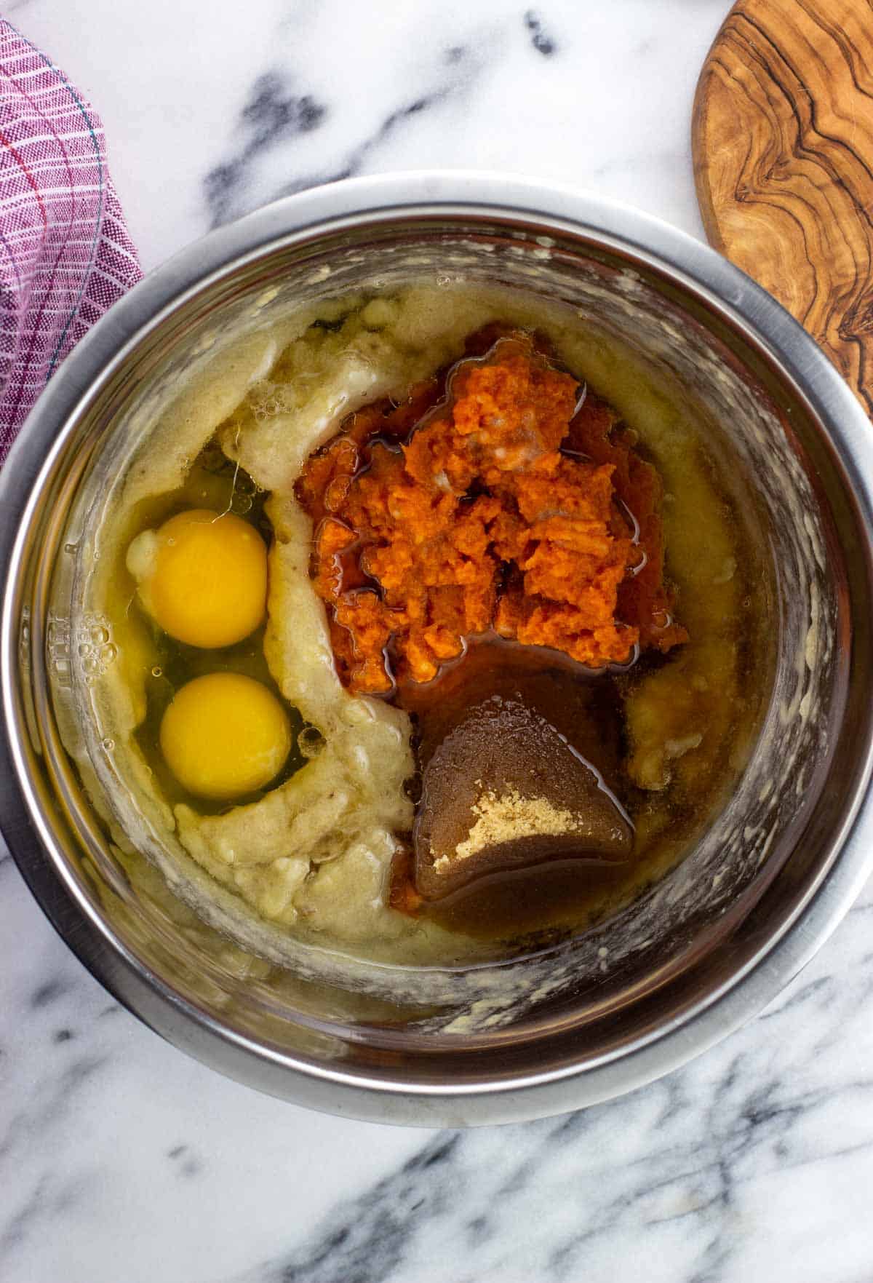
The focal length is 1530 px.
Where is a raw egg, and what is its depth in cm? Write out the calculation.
Pixel: (201, 578)
Edges: (145, 530), (255, 627)
Size in pixels = sqrt((255 - 145)**2 + (627 - 530)**2) = 147 px
Actual size ~ 4.4 cm
Distance = focal length * actual size / size in pixels = 1530 * 4.4 / 147 = 45.8 cm
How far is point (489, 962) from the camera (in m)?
0.467
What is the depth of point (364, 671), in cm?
46.2
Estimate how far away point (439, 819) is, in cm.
46.6
